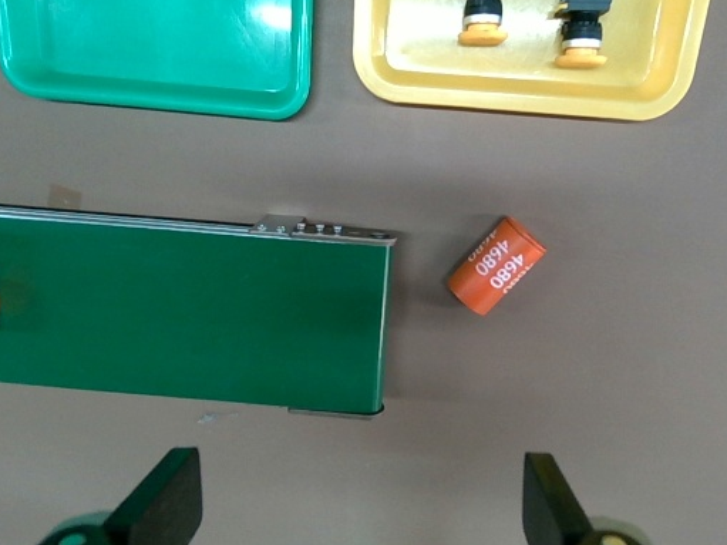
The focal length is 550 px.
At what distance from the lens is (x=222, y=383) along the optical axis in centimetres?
47.8

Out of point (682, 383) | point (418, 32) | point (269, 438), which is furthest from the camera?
point (269, 438)

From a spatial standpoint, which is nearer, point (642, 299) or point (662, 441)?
point (642, 299)

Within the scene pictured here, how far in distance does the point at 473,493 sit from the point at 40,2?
60.1 cm

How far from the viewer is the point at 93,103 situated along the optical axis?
0.47m

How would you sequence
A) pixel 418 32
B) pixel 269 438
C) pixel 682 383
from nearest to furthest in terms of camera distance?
pixel 418 32, pixel 682 383, pixel 269 438

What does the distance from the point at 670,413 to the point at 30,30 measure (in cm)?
67.0

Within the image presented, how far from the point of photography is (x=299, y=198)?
49.4 cm

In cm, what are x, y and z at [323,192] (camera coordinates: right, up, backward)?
(-3.4, 7.1, -49.1)

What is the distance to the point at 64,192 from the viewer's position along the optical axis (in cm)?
51.5

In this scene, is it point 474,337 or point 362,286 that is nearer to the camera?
point 362,286

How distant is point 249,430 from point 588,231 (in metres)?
0.39

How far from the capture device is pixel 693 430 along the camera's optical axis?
523 mm

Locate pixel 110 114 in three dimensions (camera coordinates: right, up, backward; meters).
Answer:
(-0.218, 0.137, -0.488)

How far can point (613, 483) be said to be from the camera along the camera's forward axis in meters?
0.55

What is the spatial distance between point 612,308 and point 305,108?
32.9cm

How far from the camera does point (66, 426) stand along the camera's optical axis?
1.953 ft

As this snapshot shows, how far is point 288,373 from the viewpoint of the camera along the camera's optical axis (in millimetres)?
472

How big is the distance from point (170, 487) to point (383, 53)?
392 mm

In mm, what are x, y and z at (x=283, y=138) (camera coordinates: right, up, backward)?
(-68, 115, -479)

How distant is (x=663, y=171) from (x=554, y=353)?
191 mm

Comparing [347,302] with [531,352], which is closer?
[347,302]

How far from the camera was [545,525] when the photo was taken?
0.400 ft
